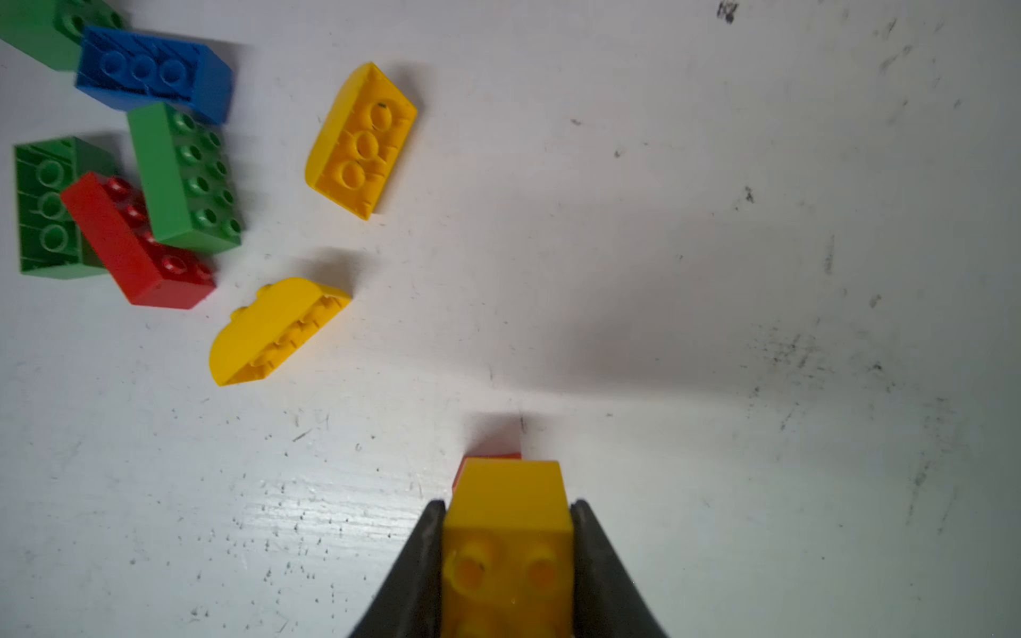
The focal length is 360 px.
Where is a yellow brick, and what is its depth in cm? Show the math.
Pixel: (508, 530)
Endpoints: (443, 548), (572, 549)
Size in the image = sqrt((572 - 443)^2 + (549 - 548)^2) = 129 px
Physical size: about 2.8 cm
Distance = focal length * physical size / size in the image = 360 * 2.8 / 129 = 7.8 cm
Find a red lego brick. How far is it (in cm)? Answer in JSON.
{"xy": [161, 275], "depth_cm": 17.2}
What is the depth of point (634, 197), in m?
0.203
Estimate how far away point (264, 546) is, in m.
0.194
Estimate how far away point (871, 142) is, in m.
0.204
